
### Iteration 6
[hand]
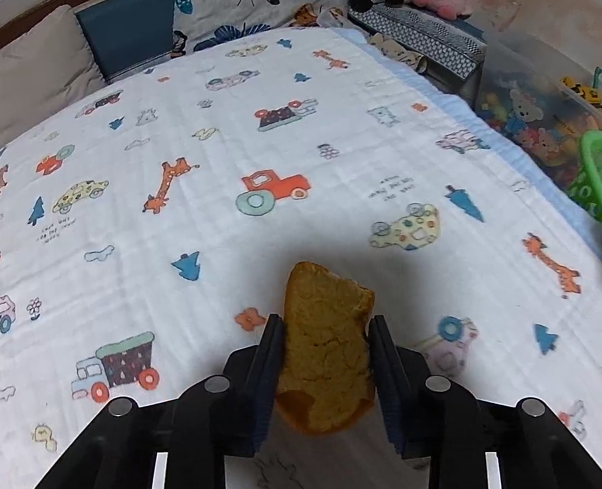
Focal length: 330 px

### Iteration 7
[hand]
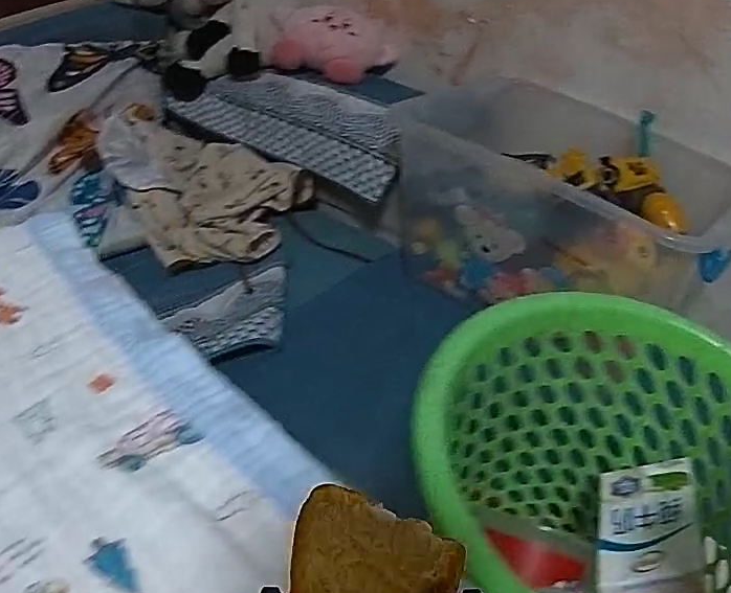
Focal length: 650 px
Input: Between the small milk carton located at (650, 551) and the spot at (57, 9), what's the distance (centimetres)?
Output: Approximately 141.3cm.
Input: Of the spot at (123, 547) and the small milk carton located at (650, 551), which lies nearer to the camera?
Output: The spot at (123, 547).
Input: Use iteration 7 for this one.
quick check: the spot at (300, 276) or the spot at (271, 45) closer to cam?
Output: The spot at (300, 276).
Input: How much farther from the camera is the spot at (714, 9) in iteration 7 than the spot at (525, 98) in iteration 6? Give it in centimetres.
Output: 15.5cm.
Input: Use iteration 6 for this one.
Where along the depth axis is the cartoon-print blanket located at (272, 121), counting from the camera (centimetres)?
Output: Approximately 23.8cm.
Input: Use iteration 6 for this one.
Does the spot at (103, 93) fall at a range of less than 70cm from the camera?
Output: Yes.
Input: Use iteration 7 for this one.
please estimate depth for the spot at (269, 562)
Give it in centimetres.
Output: Approximately 23.6cm.
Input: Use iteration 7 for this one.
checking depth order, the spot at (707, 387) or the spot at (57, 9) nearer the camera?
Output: The spot at (707, 387).
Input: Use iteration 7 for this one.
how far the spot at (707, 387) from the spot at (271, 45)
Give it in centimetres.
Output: Approximately 98.0cm.
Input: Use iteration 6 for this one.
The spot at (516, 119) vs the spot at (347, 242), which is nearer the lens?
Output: The spot at (347, 242).
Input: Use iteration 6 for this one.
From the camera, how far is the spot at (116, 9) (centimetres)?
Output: Approximately 67.4cm.
